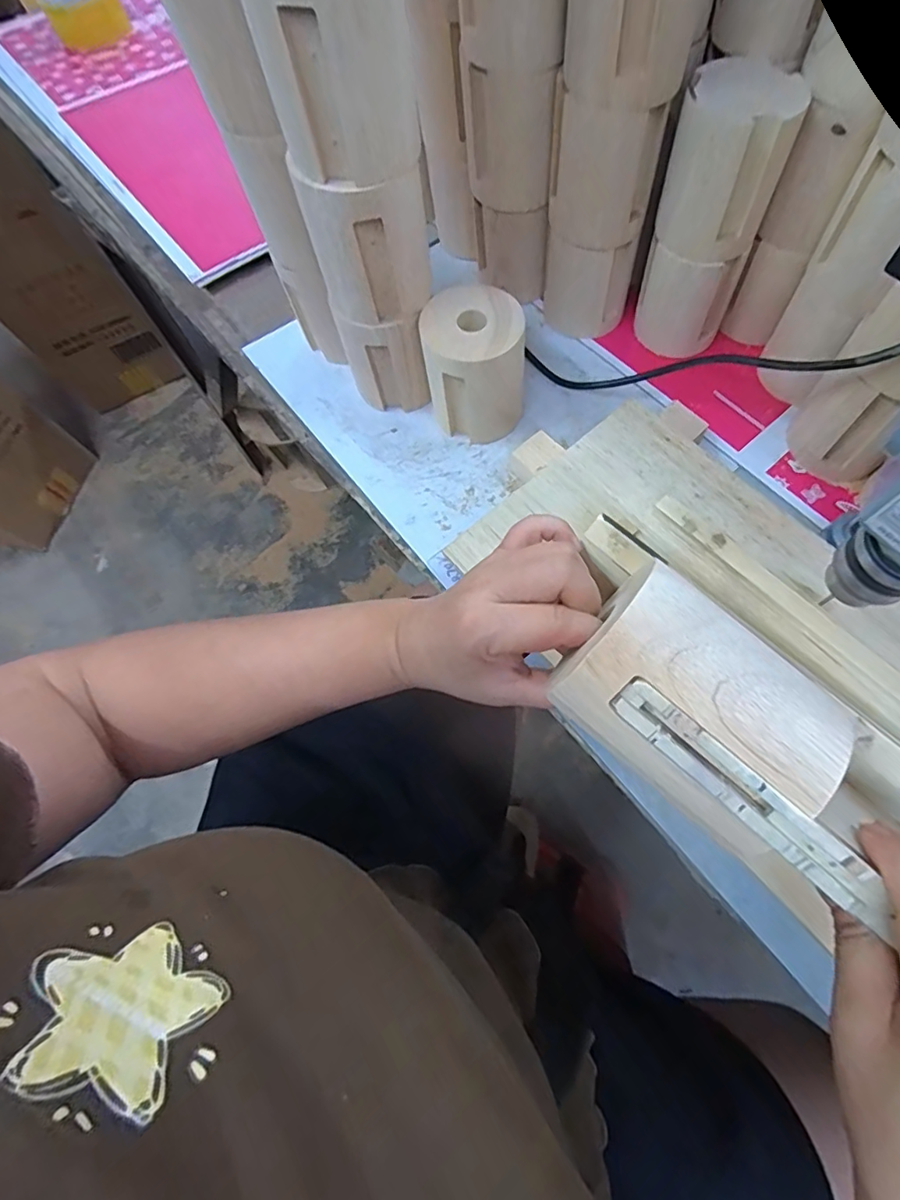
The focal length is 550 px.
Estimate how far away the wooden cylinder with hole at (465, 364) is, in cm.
46.2
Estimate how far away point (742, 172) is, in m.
0.370
